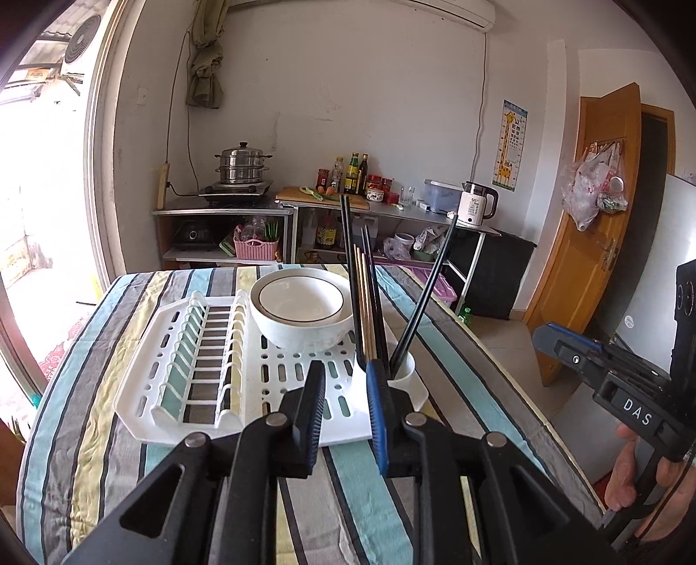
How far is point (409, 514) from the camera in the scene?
0.621 ft

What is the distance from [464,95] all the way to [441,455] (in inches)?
76.93

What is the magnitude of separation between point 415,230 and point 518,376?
3.791ft

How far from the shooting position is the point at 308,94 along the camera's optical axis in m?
1.222

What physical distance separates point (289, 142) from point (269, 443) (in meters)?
1.643

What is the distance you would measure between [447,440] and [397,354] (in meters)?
0.236

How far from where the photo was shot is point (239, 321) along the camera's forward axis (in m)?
0.393

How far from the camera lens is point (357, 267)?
31.0 cm

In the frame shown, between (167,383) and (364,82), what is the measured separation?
1710mm

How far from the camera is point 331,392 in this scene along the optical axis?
1.024ft

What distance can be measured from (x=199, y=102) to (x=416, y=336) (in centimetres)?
167.2

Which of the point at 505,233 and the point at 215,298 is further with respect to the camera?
the point at 505,233

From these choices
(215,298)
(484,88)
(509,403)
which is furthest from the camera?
(484,88)

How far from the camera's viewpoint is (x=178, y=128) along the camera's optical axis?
1.013 metres

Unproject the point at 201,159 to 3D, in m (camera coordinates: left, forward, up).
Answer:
(0.882, 1.319, 0.861)

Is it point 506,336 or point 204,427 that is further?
point 506,336

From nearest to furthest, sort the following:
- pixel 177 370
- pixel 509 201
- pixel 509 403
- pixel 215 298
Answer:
pixel 177 370
pixel 509 403
pixel 215 298
pixel 509 201

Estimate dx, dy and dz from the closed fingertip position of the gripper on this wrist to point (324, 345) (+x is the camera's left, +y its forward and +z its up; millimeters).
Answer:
(25, 205, -24)

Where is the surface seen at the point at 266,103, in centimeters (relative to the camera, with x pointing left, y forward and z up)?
(45.6, 121.5, 115.1)

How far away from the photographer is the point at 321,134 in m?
1.356

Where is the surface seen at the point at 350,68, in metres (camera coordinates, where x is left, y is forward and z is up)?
(-0.040, 1.148, 1.364)

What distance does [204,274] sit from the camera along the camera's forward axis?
1.706ft

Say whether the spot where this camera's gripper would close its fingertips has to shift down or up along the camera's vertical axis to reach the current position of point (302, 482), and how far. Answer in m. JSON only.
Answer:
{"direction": "down", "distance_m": 0.143}

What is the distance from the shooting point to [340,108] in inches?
50.44

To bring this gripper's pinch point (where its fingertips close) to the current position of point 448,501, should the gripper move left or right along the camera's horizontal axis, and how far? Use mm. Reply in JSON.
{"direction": "right", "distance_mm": 24}

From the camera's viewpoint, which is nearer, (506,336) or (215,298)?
(215,298)

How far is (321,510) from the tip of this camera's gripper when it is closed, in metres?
0.171
